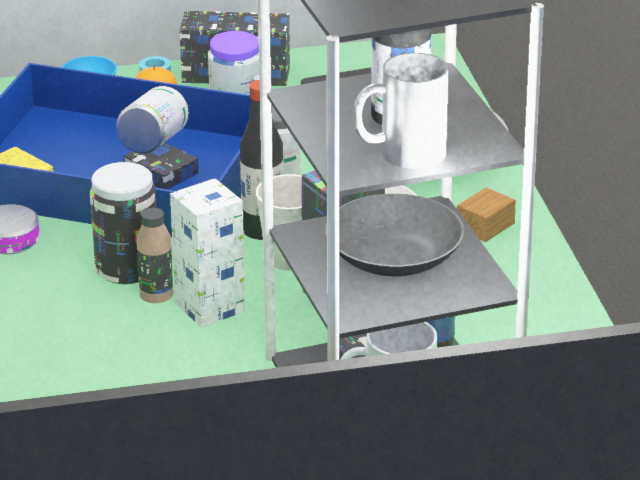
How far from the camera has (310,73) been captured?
3706mm

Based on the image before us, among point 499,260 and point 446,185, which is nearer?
point 446,185

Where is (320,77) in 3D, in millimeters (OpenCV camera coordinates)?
(1, -256, 3677)

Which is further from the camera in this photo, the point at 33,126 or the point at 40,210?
the point at 33,126

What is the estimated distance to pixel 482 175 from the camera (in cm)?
343.3

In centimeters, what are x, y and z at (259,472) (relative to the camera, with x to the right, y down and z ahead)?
(-6.9, 26.7, 268.0)

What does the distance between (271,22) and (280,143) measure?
47.1 cm

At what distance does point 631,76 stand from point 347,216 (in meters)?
2.357

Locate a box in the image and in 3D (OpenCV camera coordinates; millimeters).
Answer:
(166, 165), at (-224, -109, 3402)

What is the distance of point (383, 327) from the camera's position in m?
2.745

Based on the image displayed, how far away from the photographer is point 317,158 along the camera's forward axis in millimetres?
2688

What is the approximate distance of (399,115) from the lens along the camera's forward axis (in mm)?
2636

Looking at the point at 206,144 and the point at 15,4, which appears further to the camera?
the point at 15,4

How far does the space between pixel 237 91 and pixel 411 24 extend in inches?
41.79

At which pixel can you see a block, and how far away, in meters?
[488, 213], 3.261 meters

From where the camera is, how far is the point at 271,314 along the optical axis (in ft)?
9.824

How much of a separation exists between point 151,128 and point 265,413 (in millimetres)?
841

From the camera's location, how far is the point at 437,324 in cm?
292.2

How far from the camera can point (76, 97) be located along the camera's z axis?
358.1cm
